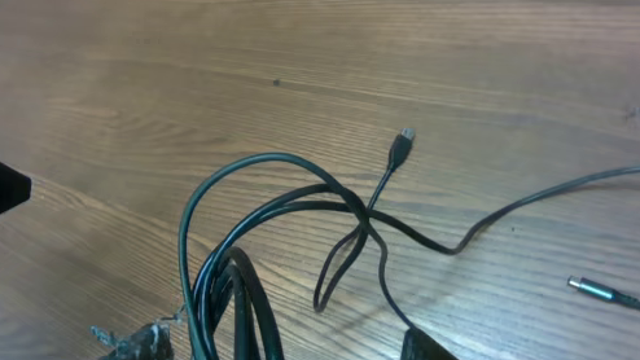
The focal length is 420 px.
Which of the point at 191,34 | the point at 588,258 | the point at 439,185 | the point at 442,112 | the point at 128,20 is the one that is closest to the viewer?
the point at 588,258

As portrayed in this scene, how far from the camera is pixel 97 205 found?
0.489 meters

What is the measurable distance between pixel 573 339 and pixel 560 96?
224 millimetres

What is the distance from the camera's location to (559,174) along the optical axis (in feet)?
1.251

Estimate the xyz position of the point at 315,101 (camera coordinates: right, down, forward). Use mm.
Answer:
(-6, -89, 484)

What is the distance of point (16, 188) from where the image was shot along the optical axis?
25.0 centimetres

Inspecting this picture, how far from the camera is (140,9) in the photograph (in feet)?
2.166

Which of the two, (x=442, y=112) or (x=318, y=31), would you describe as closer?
(x=442, y=112)

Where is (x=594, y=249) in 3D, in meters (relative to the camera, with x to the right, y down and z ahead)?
(0.217, 0.055, 0.346)

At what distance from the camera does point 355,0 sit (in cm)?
54.6

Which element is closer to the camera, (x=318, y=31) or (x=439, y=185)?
(x=439, y=185)

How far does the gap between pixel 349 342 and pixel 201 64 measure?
405 millimetres

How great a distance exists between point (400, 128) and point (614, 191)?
189mm

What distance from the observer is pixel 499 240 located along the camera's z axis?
366 mm

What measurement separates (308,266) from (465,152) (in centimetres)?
18.4

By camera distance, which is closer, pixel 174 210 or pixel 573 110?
pixel 573 110

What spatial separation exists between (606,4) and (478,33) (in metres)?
0.123

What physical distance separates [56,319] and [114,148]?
21.7 centimetres

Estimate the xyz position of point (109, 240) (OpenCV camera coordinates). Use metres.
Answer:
(-0.240, 0.069, 0.461)

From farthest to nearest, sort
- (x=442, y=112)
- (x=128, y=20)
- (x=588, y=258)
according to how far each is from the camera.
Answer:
1. (x=128, y=20)
2. (x=442, y=112)
3. (x=588, y=258)

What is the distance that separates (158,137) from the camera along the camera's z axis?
0.517 metres

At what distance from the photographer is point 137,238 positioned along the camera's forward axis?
45.3cm

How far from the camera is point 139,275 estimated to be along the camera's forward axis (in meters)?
0.430
